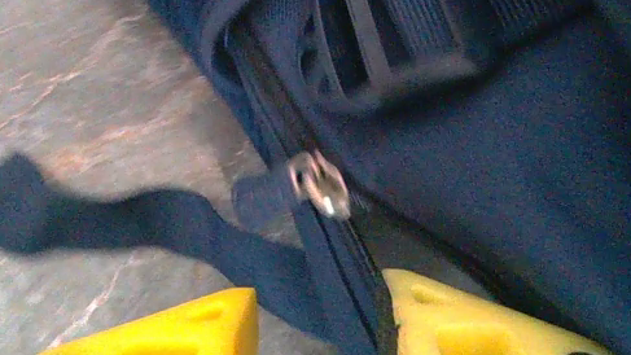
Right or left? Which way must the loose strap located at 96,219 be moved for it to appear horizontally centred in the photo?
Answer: Right
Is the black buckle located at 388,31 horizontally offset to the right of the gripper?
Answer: Yes
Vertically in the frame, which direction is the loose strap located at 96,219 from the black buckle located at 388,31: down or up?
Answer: Down
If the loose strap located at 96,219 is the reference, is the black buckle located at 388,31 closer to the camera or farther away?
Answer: Closer
